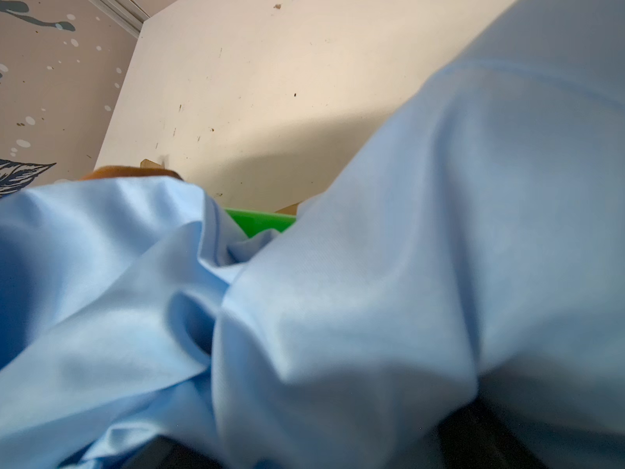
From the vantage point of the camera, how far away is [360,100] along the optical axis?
21.0 cm

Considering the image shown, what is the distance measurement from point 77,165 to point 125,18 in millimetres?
296

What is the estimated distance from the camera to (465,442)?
66 millimetres

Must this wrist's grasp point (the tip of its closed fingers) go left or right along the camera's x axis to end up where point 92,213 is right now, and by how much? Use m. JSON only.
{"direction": "left", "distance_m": 0.088}

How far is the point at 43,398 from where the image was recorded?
0.068 metres

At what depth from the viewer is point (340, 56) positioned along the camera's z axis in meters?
0.233

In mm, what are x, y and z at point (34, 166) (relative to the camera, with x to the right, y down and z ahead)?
(-483, -111, 495)

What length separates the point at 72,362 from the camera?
72 millimetres

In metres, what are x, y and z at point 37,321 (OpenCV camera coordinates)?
(-0.099, 0.029, 0.103)

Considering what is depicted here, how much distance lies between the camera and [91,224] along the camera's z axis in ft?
0.333

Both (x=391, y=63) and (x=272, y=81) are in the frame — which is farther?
(x=272, y=81)

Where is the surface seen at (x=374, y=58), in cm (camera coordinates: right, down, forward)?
(5.1, -13.6, 21.2)

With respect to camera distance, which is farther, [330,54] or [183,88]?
[183,88]

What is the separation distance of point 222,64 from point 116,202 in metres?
0.306

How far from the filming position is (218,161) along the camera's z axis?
0.978 ft

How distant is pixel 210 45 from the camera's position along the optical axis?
370 mm

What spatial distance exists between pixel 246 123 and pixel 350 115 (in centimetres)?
12.7

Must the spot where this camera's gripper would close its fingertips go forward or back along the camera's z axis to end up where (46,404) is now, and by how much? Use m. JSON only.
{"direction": "back", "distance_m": 0.027}

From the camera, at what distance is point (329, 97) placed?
229 mm

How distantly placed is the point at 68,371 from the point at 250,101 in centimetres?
27.7

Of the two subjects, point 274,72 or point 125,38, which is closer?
point 274,72

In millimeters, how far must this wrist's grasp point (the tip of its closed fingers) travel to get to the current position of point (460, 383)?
47

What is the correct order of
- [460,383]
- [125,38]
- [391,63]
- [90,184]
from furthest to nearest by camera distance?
[125,38], [391,63], [90,184], [460,383]

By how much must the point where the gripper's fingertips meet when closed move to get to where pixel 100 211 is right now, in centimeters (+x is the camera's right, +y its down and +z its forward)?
(-8.6, -5.8, 0.8)

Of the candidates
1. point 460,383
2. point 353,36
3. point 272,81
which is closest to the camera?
point 460,383

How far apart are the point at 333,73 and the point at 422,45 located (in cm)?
7.7

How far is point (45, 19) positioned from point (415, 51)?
65.5cm
